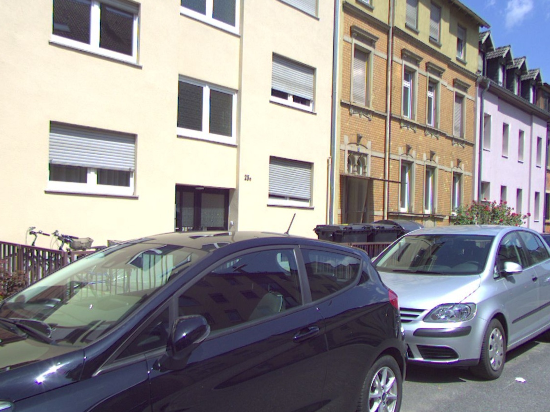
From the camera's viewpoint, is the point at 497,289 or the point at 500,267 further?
the point at 500,267

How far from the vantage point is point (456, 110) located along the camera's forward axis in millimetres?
22149

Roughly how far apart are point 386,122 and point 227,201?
7.78 metres

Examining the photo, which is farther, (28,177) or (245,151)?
(245,151)

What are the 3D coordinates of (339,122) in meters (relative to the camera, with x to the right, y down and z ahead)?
(1.94, -2.50, 15.61)

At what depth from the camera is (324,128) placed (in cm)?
1510

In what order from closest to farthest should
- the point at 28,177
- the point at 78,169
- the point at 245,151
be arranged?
the point at 28,177 → the point at 78,169 → the point at 245,151

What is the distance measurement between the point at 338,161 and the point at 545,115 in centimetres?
2088

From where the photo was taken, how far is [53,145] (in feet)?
28.9

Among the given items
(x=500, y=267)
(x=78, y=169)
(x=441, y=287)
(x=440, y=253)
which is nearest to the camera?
(x=441, y=287)

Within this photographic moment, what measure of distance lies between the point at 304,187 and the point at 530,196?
19.9 metres

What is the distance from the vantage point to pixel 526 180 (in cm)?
2895

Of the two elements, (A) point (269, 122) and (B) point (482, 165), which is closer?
(A) point (269, 122)

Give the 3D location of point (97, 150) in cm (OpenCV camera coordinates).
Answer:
(-362, -110, 951)

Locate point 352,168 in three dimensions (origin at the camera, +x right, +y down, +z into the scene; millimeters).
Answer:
(2491, -1193, 16504)

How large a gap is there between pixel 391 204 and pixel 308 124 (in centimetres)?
508

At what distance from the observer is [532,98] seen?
3050cm

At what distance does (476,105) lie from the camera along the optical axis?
933 inches

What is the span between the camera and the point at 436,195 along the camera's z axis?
2058cm

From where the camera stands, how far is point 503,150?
26.3 metres

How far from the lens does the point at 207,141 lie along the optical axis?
38.5 feet

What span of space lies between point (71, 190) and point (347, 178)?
9.30 m

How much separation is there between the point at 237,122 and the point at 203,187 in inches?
76.4
